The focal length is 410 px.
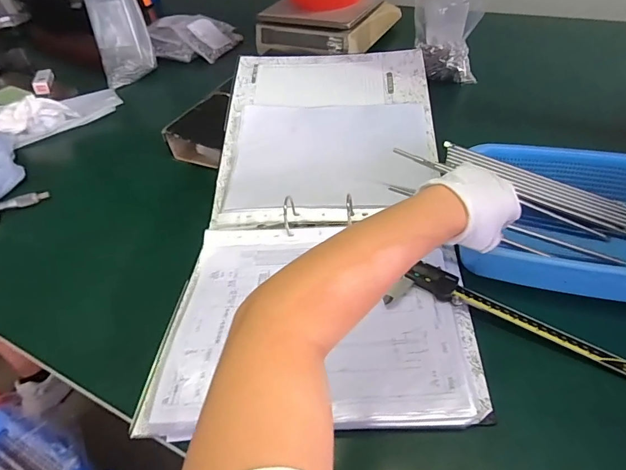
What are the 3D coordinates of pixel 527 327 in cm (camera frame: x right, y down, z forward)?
(22.5, 9.6, 41.6)

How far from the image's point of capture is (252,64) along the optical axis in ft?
2.438

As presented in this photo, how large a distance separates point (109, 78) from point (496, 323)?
3.288 feet

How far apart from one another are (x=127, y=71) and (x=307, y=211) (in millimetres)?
697

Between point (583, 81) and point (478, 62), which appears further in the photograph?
point (478, 62)

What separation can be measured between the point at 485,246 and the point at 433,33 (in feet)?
1.968

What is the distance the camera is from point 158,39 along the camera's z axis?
3.455 ft

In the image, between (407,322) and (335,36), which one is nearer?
(407,322)

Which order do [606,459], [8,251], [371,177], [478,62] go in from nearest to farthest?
[606,459]
[371,177]
[8,251]
[478,62]

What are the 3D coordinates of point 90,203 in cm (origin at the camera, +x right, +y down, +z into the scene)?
(-36.8, -5.6, 73.3)

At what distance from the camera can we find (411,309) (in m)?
0.450

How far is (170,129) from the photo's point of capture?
71.7cm

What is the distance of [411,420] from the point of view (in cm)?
38.3

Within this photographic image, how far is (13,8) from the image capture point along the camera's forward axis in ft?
4.584

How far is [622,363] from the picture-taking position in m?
0.381

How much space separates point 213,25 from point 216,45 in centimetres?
6.7

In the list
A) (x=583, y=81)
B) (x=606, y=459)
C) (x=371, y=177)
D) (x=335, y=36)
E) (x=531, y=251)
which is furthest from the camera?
(x=583, y=81)

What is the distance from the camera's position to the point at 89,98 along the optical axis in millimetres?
947

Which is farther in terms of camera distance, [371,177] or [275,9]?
[275,9]

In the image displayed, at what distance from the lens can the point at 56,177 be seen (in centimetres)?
79.6

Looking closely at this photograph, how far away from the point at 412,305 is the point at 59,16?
60.81 inches

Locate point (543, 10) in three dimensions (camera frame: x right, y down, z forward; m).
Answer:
(0.689, -0.666, 1.093)

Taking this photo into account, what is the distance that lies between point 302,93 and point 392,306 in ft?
1.432
